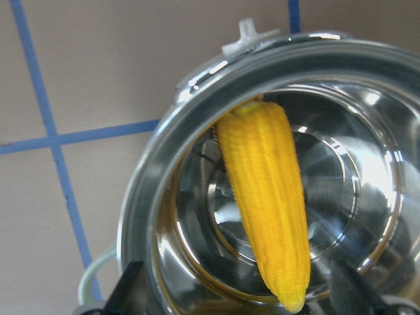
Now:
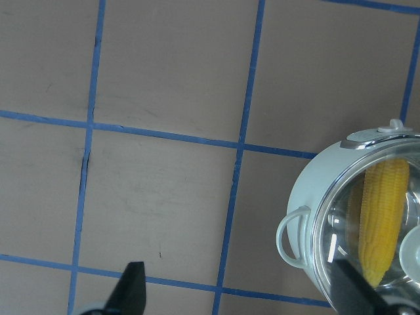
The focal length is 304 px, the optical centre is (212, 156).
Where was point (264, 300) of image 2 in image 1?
out of view
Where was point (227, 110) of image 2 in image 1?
[8, 90]
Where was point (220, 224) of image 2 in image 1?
[73, 262]
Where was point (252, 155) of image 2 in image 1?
[77, 149]
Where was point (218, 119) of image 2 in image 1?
[0, 110]
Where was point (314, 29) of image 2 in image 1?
out of view
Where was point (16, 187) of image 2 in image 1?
out of view
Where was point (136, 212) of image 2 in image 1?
out of view
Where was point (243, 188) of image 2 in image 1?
[85, 203]
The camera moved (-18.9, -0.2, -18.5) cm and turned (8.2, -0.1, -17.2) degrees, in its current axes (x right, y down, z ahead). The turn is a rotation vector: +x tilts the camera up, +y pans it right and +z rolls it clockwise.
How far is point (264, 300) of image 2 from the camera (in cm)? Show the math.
In image 1: out of view, so can't triangulate
Depth: about 49.6 cm
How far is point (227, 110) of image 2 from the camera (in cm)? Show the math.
In image 1: (8, 90)
Lens distortion: small
Corrected for the turn = (8, 90) rotated by (-8.2, 0.1, 17.2) degrees = (37, 79)
Disparity in x = 37 - 227 = -190 px
Pixels from centre = 37 - 212 = -175 px
Depth = (focal length * move right - pixels from centre * move ahead) / disparity = (304 * (-18.9) - (-175) * (-18.5)) / (-190) = (-5745.6 - 3237.5) / (-190) = -8983.1 / (-190) = 47.3 cm
